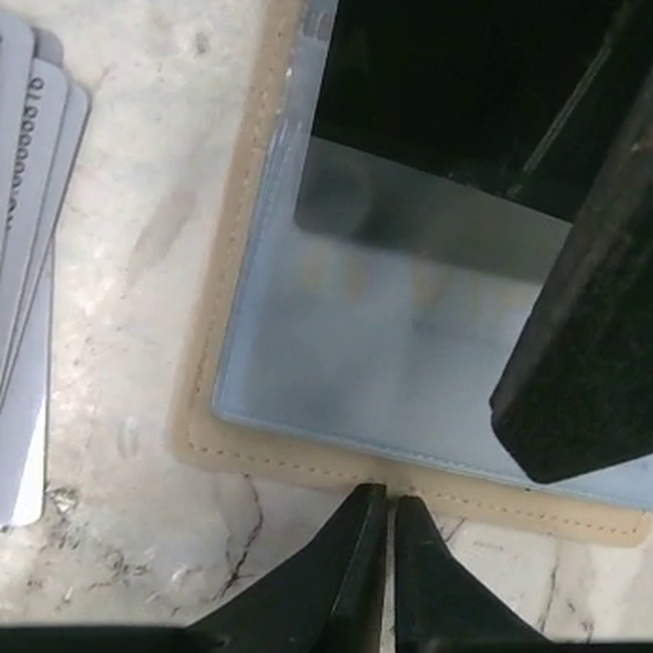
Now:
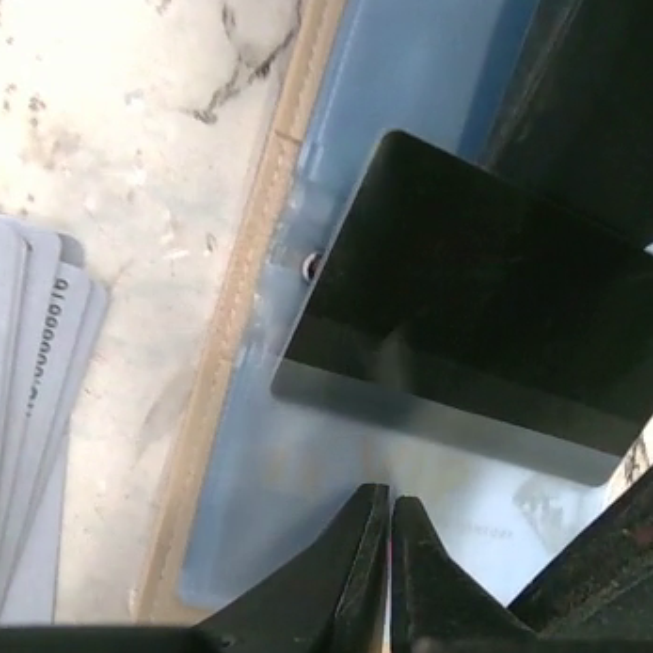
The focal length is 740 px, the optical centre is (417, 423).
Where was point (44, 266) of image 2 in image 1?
[16, 60]
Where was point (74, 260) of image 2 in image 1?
[50, 57]
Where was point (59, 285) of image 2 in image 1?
[34, 84]
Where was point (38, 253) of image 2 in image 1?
[9, 45]
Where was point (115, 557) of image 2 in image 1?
[108, 395]
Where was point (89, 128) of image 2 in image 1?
out of view
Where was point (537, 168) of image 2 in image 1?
moved
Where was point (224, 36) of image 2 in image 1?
out of view
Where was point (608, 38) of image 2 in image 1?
out of view
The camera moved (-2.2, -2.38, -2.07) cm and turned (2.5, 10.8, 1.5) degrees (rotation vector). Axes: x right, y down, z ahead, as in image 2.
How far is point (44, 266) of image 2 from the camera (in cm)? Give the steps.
Match in image 1: (16, 60)
Lens distortion: small
Corrected for the turn = (16, 60) rotated by (-2.5, -10.8, -1.5) degrees = (-186, 67)
Parallax in x = -186 - 44 = -230 px
Pixels from centre = -186 - 417 = -603 px
Depth = (focal length * move right - pixels from centre * move ahead) / parallax = (740 * (-2.2) - (-603) * (-2.07)) / (-230) = (-1628 - 1248.21) / (-230) = -2876.21 / (-230) = 12.5 cm
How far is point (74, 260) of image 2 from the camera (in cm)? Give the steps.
Match in image 1: (50, 57)
Lens distortion: small
Corrected for the turn = (50, 57) rotated by (-2.5, -10.8, -1.5) degrees = (-144, 67)
Parallax in x = -144 - 74 = -218 px
Pixels from centre = -144 - 417 = -561 px
Depth = (focal length * move right - pixels from centre * move ahead) / parallax = (740 * (-2.2) - (-561) * (-2.07)) / (-218) = (-1628 - 1161.27) / (-218) = -2789.27 / (-218) = 12.8 cm
